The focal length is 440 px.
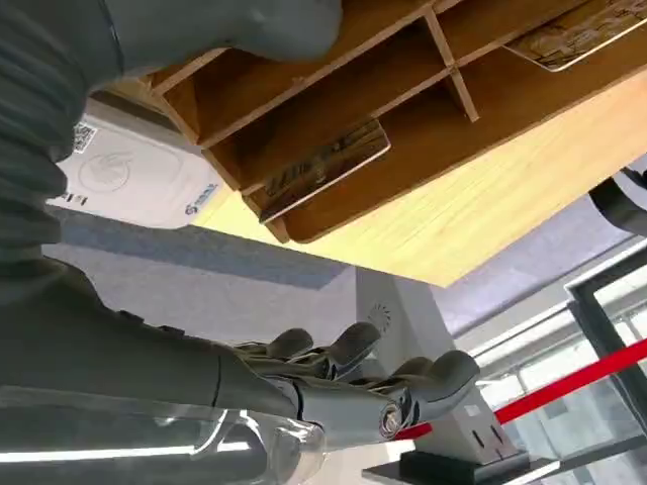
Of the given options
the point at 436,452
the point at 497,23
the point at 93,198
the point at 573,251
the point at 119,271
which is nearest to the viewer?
the point at 497,23

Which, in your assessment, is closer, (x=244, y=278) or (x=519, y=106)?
(x=519, y=106)

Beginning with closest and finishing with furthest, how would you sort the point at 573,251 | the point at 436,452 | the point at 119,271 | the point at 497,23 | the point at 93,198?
1. the point at 497,23
2. the point at 93,198
3. the point at 436,452
4. the point at 119,271
5. the point at 573,251

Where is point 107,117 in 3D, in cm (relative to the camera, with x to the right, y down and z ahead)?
(-11.9, -6.9, 25.2)

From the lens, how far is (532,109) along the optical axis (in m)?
0.175

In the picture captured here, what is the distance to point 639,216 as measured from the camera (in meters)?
0.767

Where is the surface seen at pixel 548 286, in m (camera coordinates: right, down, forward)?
(1.414, 0.276, 2.644)

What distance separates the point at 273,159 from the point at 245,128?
0.092 feet

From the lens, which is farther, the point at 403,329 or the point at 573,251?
the point at 573,251

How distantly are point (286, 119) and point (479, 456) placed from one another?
3.360ft

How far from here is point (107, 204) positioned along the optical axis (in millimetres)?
304

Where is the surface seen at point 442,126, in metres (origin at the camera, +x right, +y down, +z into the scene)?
(0.053, -0.051, 0.191)

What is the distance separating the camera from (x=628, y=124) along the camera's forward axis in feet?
1.390

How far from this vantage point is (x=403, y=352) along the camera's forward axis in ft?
3.908

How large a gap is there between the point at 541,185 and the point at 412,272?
0.189 meters

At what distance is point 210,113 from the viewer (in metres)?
0.183

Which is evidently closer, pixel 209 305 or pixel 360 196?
pixel 360 196

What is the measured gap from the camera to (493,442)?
1047 mm

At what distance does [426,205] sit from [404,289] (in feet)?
2.838

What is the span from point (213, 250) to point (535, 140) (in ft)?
4.478

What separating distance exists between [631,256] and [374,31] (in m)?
2.953

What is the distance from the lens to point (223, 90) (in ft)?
0.611

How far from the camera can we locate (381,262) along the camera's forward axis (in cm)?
52.3
